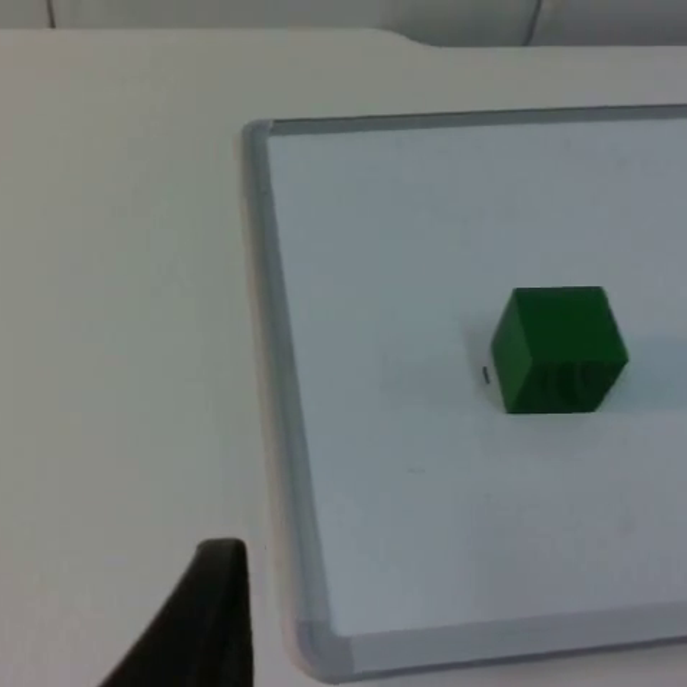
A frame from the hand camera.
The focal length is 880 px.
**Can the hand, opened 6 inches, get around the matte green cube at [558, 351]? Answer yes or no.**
yes

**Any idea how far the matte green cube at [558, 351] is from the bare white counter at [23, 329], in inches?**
11.4 inches

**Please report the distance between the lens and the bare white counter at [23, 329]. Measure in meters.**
0.500 meters

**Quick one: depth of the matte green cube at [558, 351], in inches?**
17.2 inches

